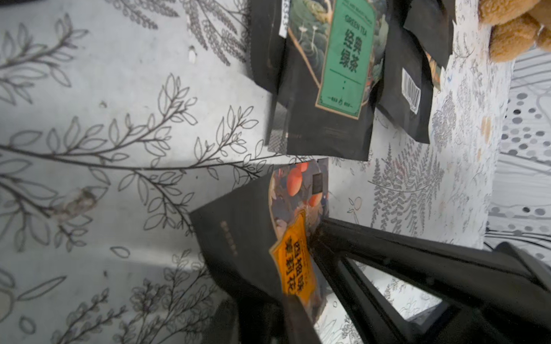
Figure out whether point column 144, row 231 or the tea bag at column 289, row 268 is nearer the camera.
point column 144, row 231
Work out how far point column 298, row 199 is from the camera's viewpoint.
11.9 centimetres
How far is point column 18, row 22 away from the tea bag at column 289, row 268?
11.2 centimetres
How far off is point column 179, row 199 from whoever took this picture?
8.2 centimetres
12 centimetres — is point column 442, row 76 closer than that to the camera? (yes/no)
no
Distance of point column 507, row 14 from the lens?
30.1 centimetres
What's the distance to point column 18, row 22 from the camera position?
5.0 centimetres
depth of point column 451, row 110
28.8 centimetres
